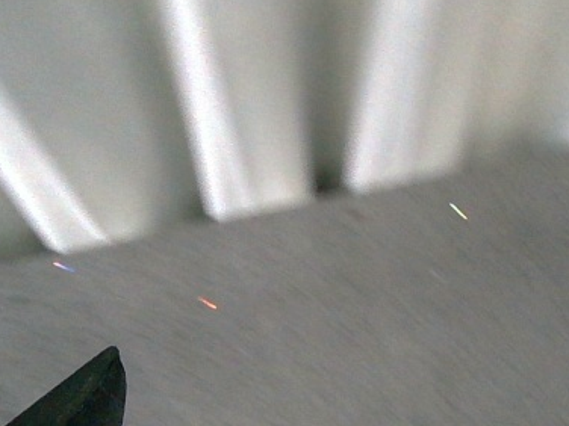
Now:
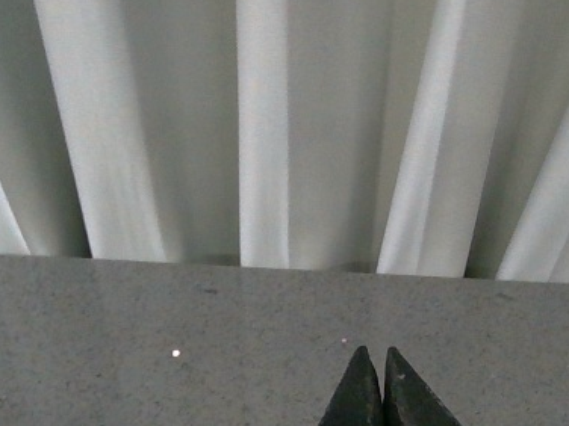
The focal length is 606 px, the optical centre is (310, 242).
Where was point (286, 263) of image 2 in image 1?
[102, 236]
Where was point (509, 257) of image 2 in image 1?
[354, 168]
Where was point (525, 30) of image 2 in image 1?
out of view
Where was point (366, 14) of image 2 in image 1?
out of view
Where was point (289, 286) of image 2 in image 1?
[112, 264]
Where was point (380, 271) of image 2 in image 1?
[214, 214]
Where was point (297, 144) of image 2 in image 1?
[45, 124]
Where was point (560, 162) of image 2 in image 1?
[381, 68]
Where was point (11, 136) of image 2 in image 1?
out of view
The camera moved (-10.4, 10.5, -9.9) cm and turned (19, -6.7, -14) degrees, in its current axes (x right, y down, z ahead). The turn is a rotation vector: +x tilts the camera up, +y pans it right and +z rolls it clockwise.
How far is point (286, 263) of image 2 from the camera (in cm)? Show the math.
Match in image 1: (102, 236)
Lens distortion: small
Without the rotation = (102, 236) rotated by (-19, 6.7, 14) degrees = (155, 395)
Parallax in y = 395 − 263 = 132 px
Pixels from centre = 395 − 242 = 153 px
Depth = (focal length × move down − pixels from centre × move ahead) ÷ parallax = (606 × 10.5 − 153 × (-9.9)) ÷ 132 = (6363 − (-1514.7)) ÷ 132 = 7877.7 ÷ 132 = 59.7 cm
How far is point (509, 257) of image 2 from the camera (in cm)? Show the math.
Match in image 1: (354, 168)
Lens distortion: small
Without the rotation = (354, 168) rotated by (-19, 6.7, 14) degrees = (420, 392)
Parallax in y = 392 − 257 = 135 px
Pixels from centre = 392 − 242 = 150 px
Depth = (focal length × move down − pixels from centre × move ahead) ÷ parallax = (606 × 10.5 − 150 × (-9.9)) ÷ 135 = (6363 − (-1485)) ÷ 135 = 7848 ÷ 135 = 58.1 cm
